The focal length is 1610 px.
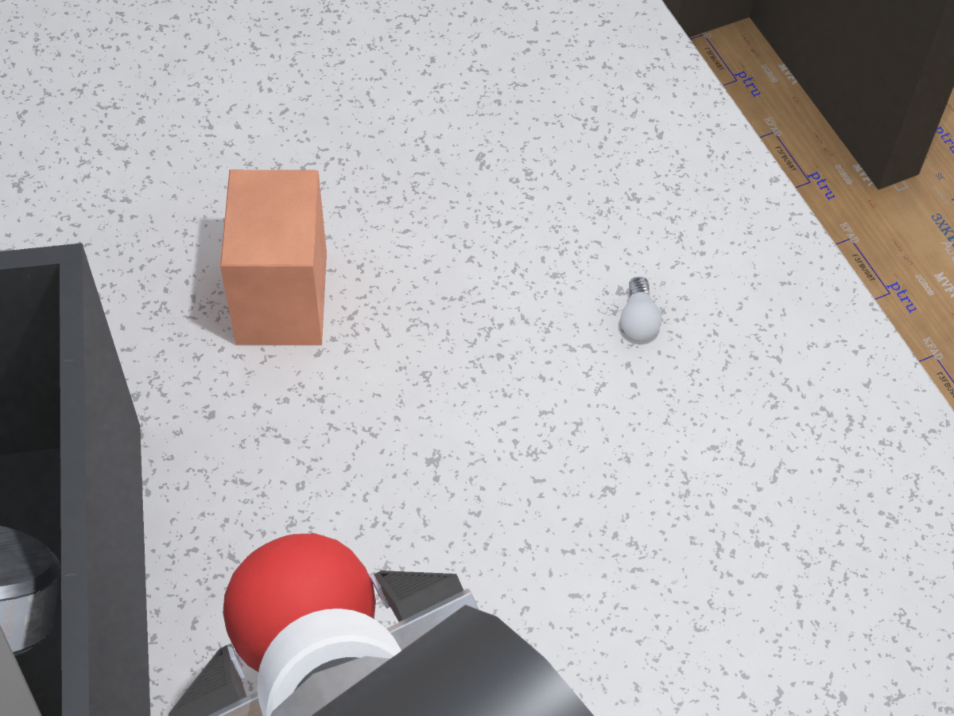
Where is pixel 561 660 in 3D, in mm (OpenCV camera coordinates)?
(43, 155, 822)

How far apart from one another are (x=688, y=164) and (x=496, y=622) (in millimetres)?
571

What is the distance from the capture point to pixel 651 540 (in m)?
0.860

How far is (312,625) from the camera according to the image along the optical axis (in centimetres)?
61.7

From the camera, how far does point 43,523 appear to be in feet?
2.806

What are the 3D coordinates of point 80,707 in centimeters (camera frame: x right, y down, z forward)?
(-15.5, 13.7, 62.8)

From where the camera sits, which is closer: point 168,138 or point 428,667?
point 428,667

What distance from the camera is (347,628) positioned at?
608mm

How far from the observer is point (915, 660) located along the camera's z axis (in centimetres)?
82.6

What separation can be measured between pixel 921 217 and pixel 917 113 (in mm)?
142

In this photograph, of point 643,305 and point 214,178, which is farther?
point 214,178

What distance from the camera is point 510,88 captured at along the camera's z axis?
1.029 meters

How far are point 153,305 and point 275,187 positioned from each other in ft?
0.370

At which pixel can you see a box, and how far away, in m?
(274,257), 0.858 m

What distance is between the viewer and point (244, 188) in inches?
34.72

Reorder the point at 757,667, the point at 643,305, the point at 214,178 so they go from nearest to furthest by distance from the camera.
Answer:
the point at 757,667, the point at 643,305, the point at 214,178

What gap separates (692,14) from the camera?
6.444 feet

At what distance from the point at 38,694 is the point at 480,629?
404mm
